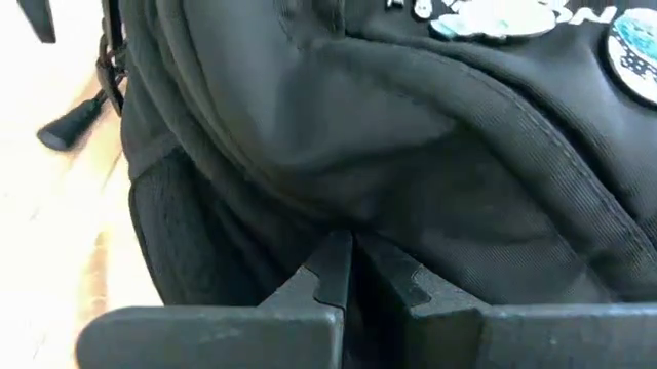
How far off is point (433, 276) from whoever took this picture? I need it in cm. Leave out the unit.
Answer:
7.0
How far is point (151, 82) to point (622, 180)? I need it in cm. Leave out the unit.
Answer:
13.1
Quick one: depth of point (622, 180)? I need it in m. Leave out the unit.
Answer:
0.078
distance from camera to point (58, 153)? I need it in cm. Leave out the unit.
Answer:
14.6
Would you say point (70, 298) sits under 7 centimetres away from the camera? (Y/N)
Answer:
N
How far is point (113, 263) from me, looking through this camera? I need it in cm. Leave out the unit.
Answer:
13.6
